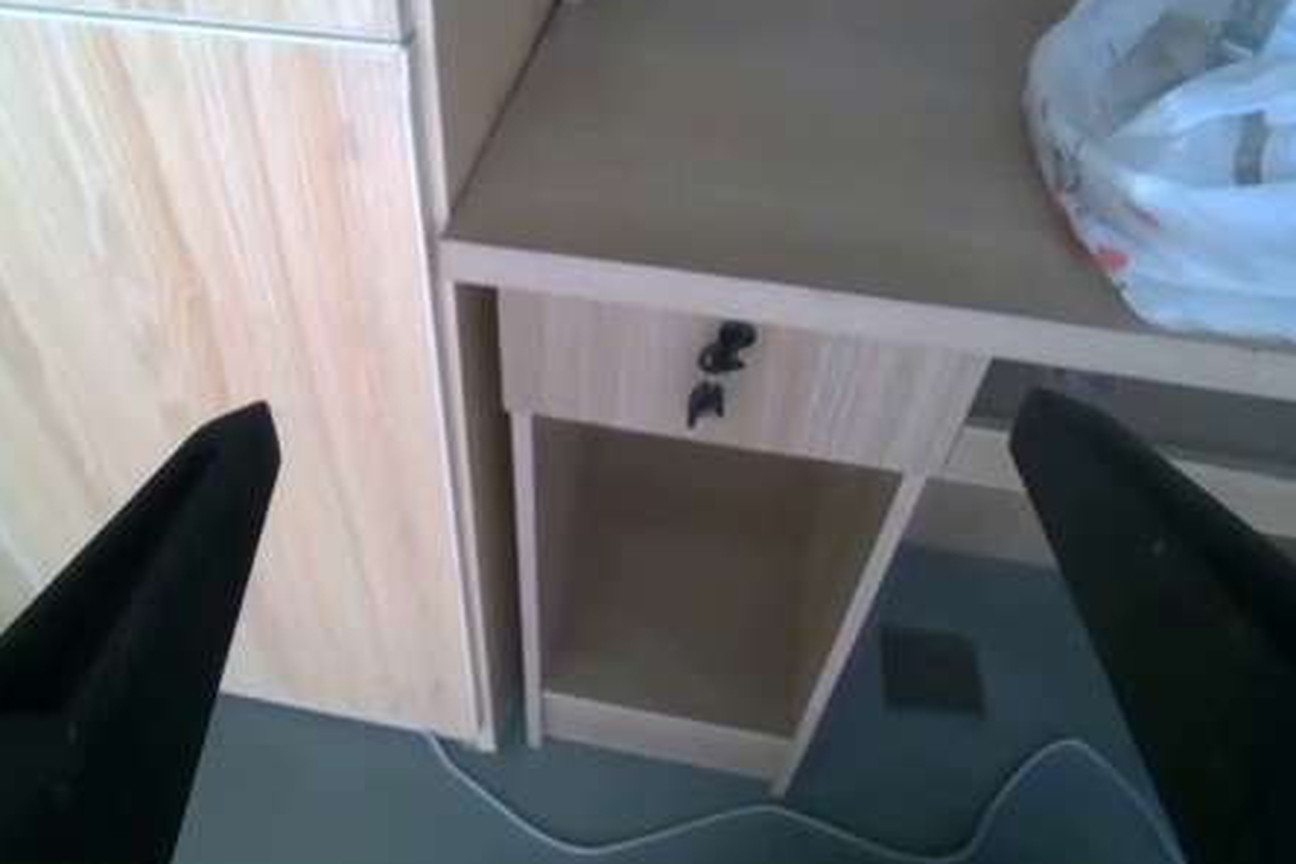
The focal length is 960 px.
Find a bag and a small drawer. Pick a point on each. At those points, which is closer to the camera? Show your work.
Bag: pixel (1256, 176), depth ~ 47.9 cm
Small drawer: pixel (839, 398), depth ~ 59.2 cm
Depths: 47.9 < 59.2
Closer to the camera: bag
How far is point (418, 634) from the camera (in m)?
0.862
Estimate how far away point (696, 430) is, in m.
0.635
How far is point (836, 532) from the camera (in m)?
0.865
